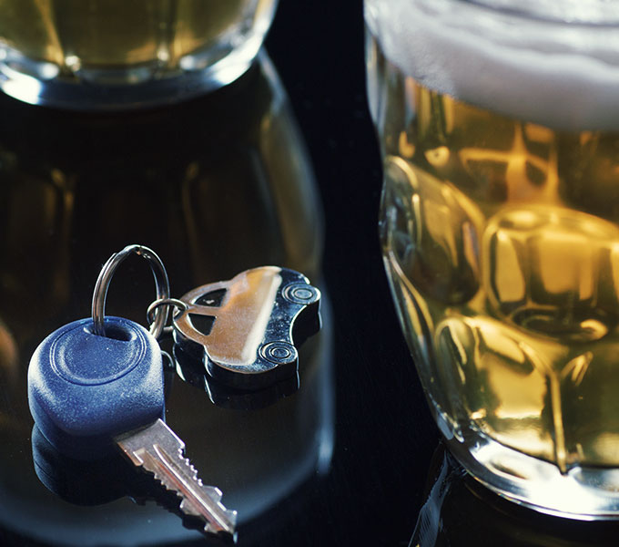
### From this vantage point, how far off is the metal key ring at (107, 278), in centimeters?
Roughly 41.3 centimeters.

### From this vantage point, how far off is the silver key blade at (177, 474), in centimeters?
Roughly 37.5 centimeters.

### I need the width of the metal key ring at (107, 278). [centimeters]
Roughly 2.2 centimeters.

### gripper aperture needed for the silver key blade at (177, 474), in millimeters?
Roughly 8 millimeters.

